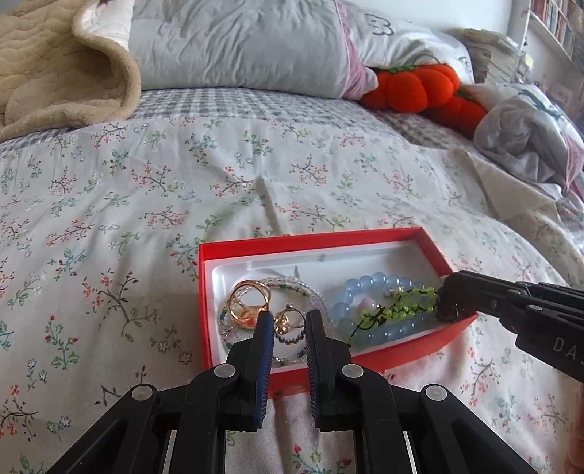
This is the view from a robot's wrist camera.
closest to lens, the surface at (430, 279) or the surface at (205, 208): surface at (430, 279)
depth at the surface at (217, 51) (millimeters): 493
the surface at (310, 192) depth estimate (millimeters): 341
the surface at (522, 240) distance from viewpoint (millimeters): 320
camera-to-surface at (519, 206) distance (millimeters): 372
